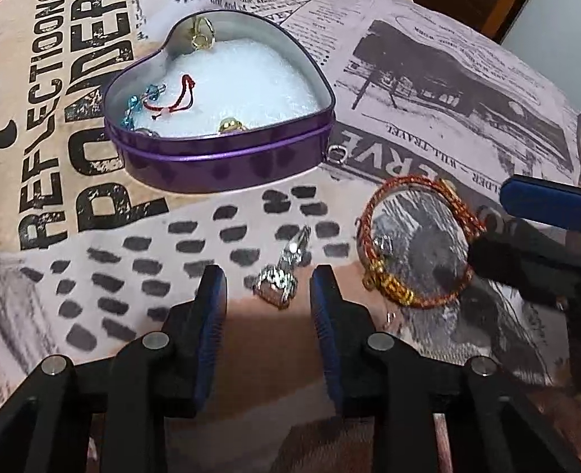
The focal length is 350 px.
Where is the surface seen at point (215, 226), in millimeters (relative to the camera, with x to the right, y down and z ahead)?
(-31, -4, 139)

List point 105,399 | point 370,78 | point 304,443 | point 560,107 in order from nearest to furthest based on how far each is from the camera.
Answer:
point 105,399, point 304,443, point 370,78, point 560,107

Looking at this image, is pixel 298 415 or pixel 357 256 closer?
pixel 298 415

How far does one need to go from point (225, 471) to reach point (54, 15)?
0.27m

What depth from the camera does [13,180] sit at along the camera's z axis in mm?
122

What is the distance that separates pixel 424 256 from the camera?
0.14 metres

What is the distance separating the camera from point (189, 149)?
0.12 metres

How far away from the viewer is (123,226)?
129 millimetres

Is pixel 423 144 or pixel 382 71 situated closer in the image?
pixel 423 144

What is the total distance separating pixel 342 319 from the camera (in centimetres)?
9.1

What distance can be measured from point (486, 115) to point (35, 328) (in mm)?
253

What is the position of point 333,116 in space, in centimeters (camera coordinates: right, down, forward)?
(1.9, -5.0, 13.9)

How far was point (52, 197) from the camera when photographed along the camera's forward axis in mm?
125

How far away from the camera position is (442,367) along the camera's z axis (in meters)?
0.07

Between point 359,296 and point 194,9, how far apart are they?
0.642ft

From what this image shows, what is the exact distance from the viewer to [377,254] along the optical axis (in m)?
0.14

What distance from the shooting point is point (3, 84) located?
13.8cm

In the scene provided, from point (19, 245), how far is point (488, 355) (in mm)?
200

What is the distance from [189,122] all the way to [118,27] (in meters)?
0.11

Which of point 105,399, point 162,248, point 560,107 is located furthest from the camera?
point 560,107

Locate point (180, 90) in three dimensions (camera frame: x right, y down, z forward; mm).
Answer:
(-50, -66, 141)

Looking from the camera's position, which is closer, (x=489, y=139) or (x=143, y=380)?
(x=143, y=380)

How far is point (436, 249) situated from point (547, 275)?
5.4 centimetres
